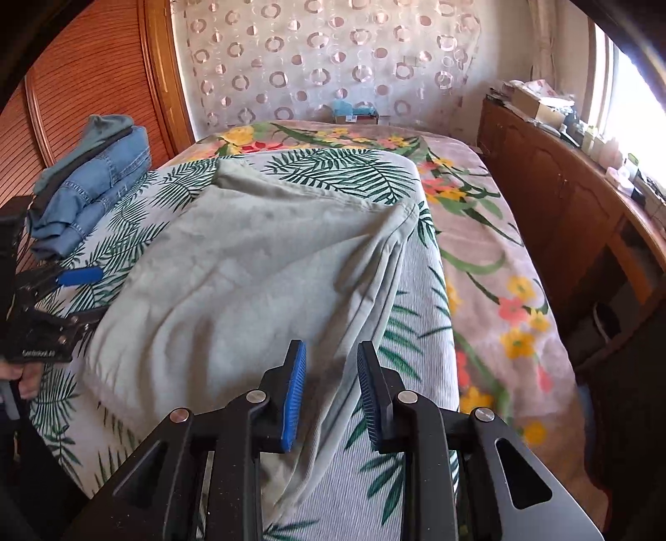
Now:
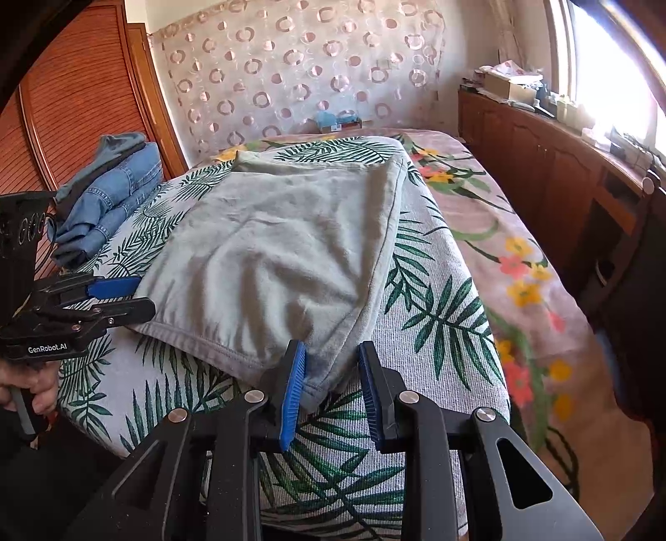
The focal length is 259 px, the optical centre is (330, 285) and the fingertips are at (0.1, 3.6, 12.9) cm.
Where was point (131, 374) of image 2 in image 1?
[94, 431]
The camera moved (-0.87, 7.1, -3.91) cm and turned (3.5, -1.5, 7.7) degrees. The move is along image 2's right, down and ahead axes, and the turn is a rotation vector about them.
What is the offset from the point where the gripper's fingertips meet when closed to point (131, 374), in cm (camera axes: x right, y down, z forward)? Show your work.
In image 1: (94, 431)
Lens distortion: too large to triangulate
Depth by eye ≈ 13.9 cm
Right of the camera ≈ -14.6 cm
Down from the camera ≈ 6.5 cm
From the fingertips = (right, down, depth) − fingertips = (-14.6, 6.5, 13.9) − (0.1, 3.6, 12.9) = (-14.7, 2.9, 1.0) cm
Would the fingertips close on that exact spot? no
